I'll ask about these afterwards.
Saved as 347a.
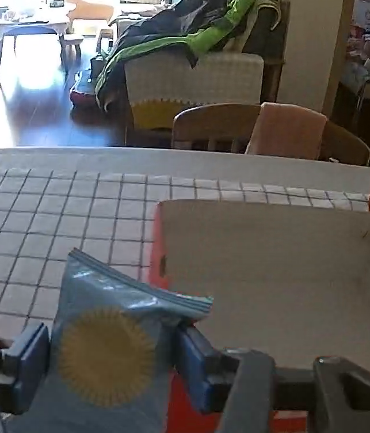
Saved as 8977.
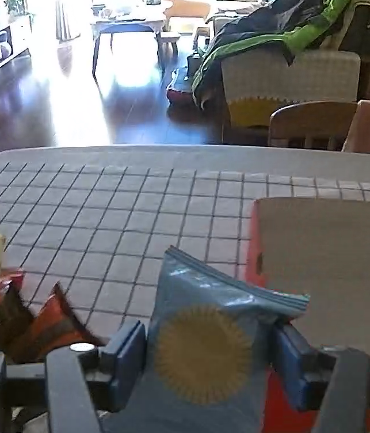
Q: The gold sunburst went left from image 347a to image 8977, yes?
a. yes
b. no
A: b
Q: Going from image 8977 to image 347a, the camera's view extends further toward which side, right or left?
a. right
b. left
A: a
